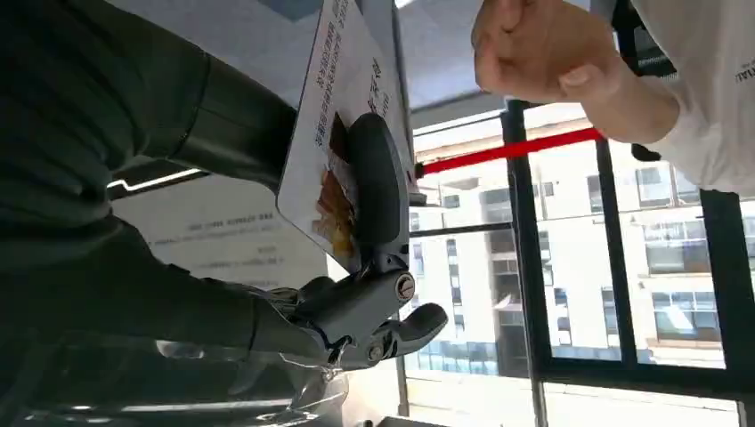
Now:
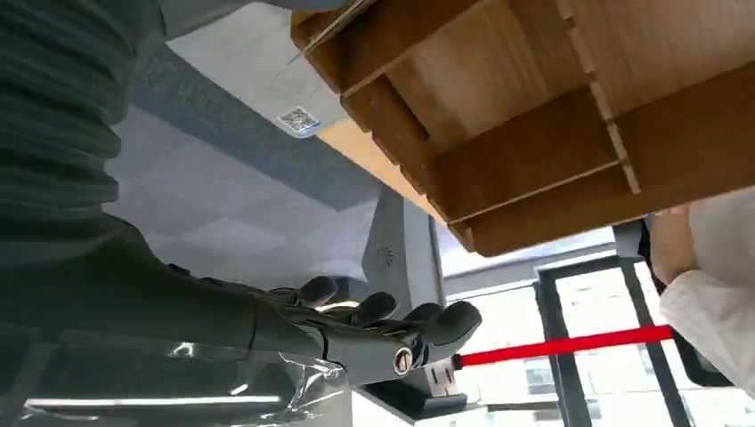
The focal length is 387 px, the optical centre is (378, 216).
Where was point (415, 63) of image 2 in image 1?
out of view
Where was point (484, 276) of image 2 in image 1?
[453, 107]
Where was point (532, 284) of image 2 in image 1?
[500, 115]
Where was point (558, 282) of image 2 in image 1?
[526, 113]
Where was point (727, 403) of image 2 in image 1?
[655, 214]
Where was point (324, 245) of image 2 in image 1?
[282, 69]
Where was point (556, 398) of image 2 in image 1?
[510, 220]
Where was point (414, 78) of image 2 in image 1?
out of view
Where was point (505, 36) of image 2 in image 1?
out of view
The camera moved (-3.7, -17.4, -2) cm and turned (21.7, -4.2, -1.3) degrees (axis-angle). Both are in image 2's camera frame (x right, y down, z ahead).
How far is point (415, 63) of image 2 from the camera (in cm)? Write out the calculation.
Same point in image 1: out of view, so can't triangulate
Depth ≈ 21.7 cm
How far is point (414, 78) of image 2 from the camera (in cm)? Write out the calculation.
Same point in image 1: out of view, so can't triangulate
Depth ≈ 22.4 cm
